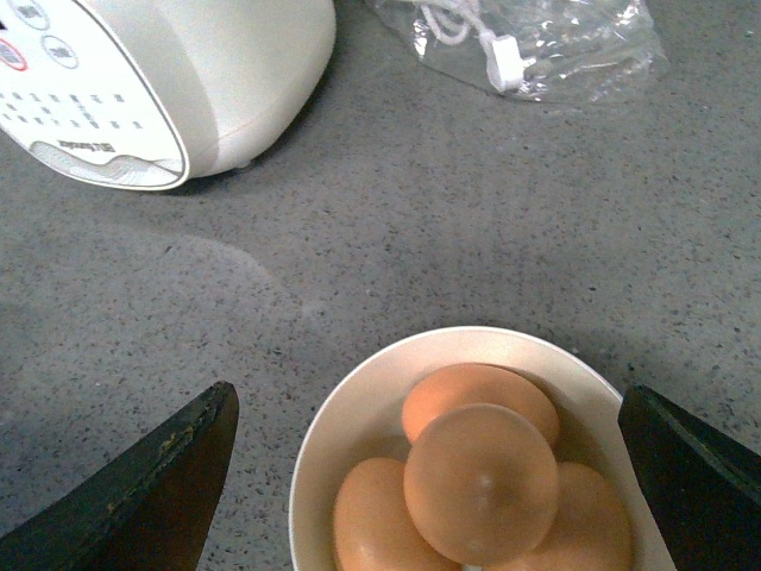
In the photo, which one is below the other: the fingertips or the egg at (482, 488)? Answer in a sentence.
The egg at (482, 488) appears below the fingertips in the photo.
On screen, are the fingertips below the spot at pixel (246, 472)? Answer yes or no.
No.
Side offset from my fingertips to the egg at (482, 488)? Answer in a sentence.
The TCP must translate sideways to align with the egg at (482, 488), by 0.018 meters right.
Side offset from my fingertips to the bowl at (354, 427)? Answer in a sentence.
The TCP must translate sideways to align with the bowl at (354, 427), by 0.018 meters left.
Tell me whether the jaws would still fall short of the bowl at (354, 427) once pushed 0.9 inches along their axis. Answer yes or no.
Yes.
